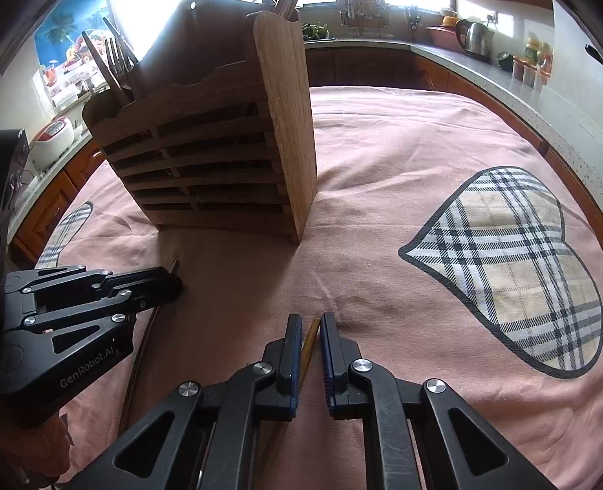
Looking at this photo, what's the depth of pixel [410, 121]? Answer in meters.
0.253 meters, roughly.
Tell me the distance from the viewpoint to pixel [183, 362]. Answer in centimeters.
It's about 11.6 centimeters away.
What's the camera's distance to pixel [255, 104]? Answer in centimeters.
It's 8.9 centimeters away.
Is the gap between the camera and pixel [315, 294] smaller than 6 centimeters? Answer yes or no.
No
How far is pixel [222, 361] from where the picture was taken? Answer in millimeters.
About 116 millimeters.
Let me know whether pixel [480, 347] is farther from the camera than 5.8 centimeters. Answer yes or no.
Yes
